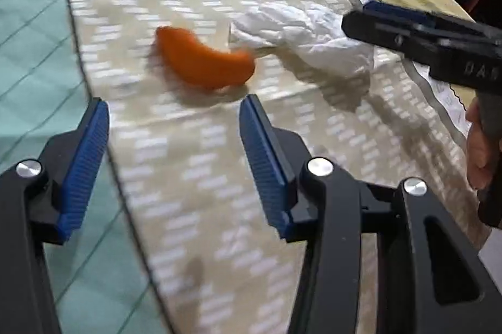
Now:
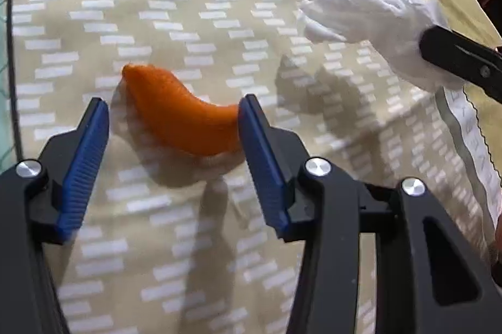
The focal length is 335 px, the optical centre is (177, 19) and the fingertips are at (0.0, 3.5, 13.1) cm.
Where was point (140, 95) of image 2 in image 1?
[169, 44]
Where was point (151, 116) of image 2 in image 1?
[177, 59]
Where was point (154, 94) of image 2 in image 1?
[180, 41]
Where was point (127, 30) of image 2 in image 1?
[153, 11]
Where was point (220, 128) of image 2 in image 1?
[226, 66]
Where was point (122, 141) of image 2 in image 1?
[155, 78]
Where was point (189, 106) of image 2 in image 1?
[203, 51]
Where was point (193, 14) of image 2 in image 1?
[198, 2]
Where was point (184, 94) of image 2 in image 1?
[200, 44]
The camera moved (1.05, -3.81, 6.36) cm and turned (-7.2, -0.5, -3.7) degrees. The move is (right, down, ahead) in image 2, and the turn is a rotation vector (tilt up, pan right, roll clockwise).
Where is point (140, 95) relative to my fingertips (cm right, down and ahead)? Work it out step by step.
In image 1: (169, 44)
Lens distortion: small
Corrected for the turn = (169, 44) rotated by (7.2, 0.5, 3.7) degrees = (172, 1)
Parallax in y = 1 - 95 = -94 px
Pixels from centre = 1 - 19 = -18 px
Depth = (focal length * move down - pixels from centre * move ahead) / parallax = (335 * (-3.81) - (-18) * 6.36) / (-94) = (-1276.35 - (-114.48)) / (-94) = -1161.87 / (-94) = 12.4 cm
Right of the camera = (x - centre x) * depth / focal length = (140 - 177) * 12.4 / 335 = -1.4 cm
Down from the camera = (y - centre y) * depth / focal length = (95 - 19) * 12.4 / 335 = 2.8 cm
Offset = (right, down, depth) - fingertips = (-1.4, 2.8, 12.4) - (0.0, 3.5, 13.1) = (-1.4, -0.7, -0.7) cm
Between the fingers? yes
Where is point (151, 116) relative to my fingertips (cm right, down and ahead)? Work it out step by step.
In image 1: (177, 59)
Lens distortion: small
Corrected for the turn = (177, 59) rotated by (7.2, 0.5, 3.7) degrees = (179, 17)
Parallax in y = 17 - 116 = -99 px
Pixels from centre = 17 - 19 = -2 px
Depth = (focal length * move down - pixels from centre * move ahead) / parallax = (335 * (-3.81) - (-2) * 6.36) / (-99) = (-1276.35 - (-12.72)) / (-99) = -1263.63 / (-99) = 12.8 cm
Right of the camera = (x - centre x) * depth / focal length = (151 - 177) * 12.8 / 335 = -1.0 cm
Down from the camera = (y - centre y) * depth / focal length = (116 - 19) * 12.8 / 335 = 3.7 cm
Offset = (right, down, depth) - fingertips = (-1.0, 3.7, 12.8) - (0.0, 3.5, 13.1) = (-1.0, 0.2, -0.3) cm
Between the fingers? yes
